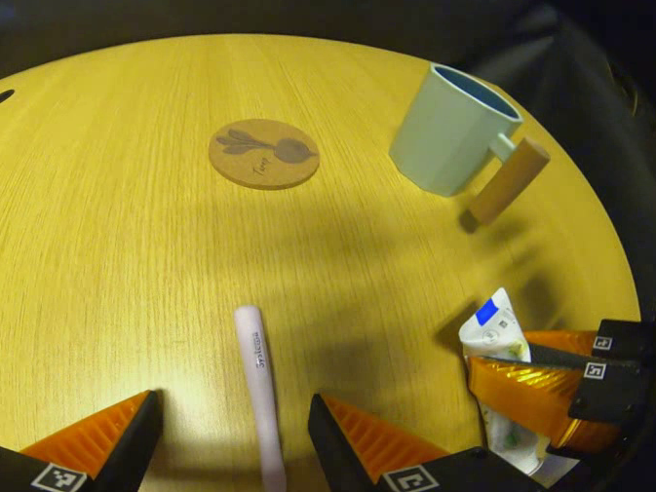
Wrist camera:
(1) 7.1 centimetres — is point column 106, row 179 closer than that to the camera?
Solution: no
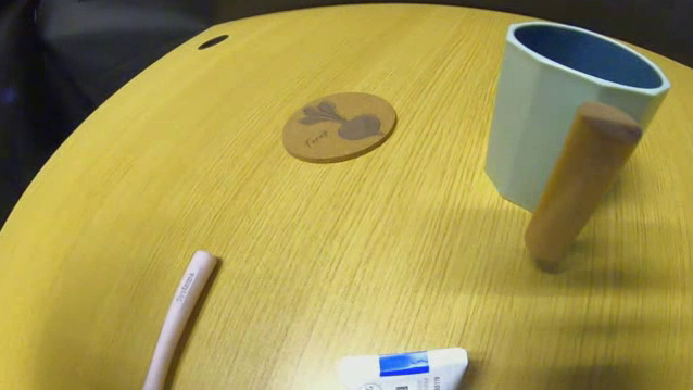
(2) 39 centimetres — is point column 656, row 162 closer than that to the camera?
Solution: yes
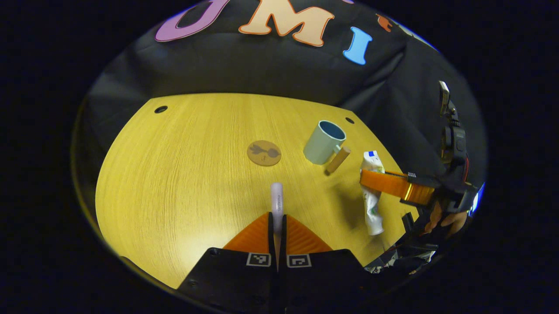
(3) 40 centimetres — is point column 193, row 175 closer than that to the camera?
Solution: yes
